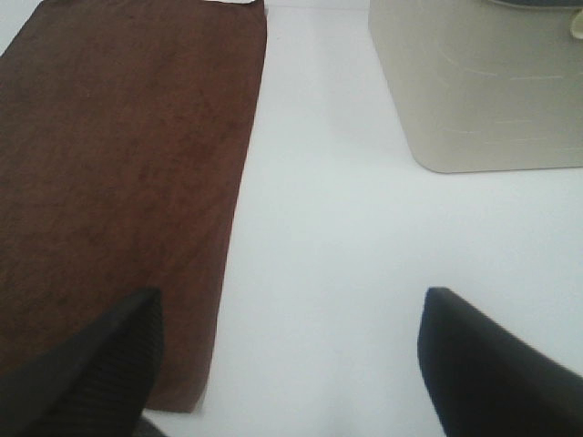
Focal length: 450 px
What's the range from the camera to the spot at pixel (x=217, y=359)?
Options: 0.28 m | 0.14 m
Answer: 0.28 m
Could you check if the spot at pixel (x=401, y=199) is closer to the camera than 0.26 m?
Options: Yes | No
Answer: No
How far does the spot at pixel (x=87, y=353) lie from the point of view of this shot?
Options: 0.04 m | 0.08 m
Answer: 0.08 m
